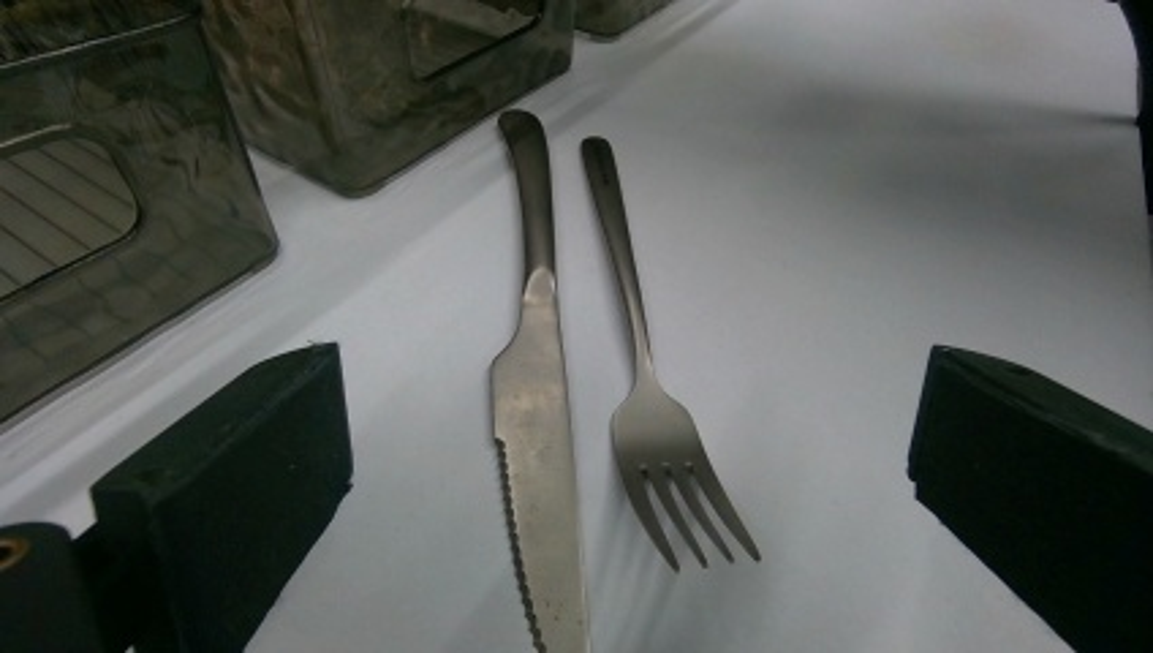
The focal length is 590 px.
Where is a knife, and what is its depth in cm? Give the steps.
Position in the image: (531, 387)
Opposite edges: (493, 386), (564, 380)
Span in the image = √((564 − 493)² + (386 − 380)²) = 71 px
Real span ≈ 2.0 cm
Depth = focal length × real span / span in the image = 590 × 2.0 / 71 = 16.6 cm
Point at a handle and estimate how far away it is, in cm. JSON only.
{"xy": [602, 175], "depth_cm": 23.6}
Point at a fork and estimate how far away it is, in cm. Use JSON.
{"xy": [662, 458], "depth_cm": 15.3}
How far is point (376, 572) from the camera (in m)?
0.131
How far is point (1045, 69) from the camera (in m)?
0.342
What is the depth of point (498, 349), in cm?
17.7
